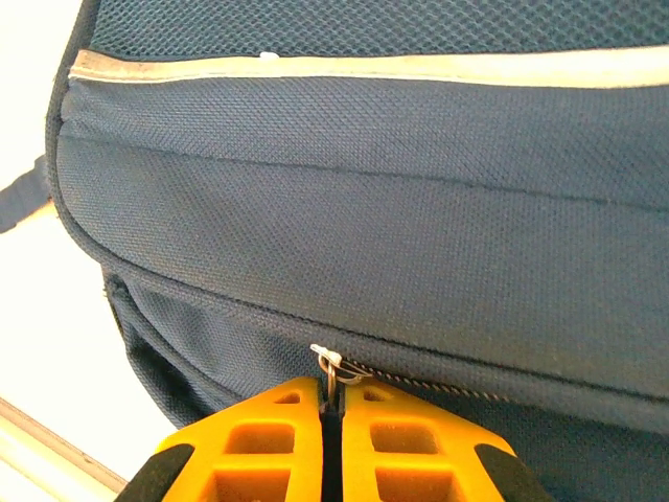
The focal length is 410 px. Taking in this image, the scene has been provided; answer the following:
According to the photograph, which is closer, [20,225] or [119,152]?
[119,152]

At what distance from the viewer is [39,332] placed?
0.247 metres

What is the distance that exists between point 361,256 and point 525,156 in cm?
4.0

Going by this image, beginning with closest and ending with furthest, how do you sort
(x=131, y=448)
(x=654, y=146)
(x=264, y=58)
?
(x=654, y=146) → (x=264, y=58) → (x=131, y=448)

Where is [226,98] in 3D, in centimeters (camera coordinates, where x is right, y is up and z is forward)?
(-2.7, 3.9, 10.6)

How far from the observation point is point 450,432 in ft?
0.218

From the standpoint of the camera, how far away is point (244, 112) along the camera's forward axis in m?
0.103

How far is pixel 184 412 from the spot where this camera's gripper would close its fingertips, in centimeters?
6.7

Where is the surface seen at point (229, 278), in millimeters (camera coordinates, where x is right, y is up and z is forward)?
(-23, -7, 94)

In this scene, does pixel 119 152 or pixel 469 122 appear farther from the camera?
pixel 119 152

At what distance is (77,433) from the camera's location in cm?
23.9

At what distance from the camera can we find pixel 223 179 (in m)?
0.103

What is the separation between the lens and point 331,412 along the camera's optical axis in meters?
0.078

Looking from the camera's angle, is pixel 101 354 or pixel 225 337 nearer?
pixel 225 337

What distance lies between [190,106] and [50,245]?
0.189m

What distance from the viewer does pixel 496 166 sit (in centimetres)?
8.7

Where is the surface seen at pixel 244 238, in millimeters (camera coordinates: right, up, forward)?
(-20, 2, 96)

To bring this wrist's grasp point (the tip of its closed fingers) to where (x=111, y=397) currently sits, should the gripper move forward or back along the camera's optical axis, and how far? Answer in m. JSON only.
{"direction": "forward", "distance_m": 0.136}

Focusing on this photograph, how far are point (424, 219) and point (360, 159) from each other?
0.066 feet

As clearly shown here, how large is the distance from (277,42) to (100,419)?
0.755 ft

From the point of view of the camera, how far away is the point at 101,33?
12.7 centimetres

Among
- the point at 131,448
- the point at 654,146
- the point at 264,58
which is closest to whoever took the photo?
the point at 654,146

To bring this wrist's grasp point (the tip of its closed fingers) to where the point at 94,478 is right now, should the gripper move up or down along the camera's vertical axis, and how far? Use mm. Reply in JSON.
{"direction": "down", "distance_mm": 99}

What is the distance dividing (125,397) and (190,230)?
172 millimetres

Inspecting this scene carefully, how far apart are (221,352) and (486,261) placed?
0.236 ft

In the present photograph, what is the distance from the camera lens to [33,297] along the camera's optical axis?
248 millimetres

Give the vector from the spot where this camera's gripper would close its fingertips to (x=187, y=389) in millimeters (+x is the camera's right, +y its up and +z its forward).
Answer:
(-48, -12, 41)
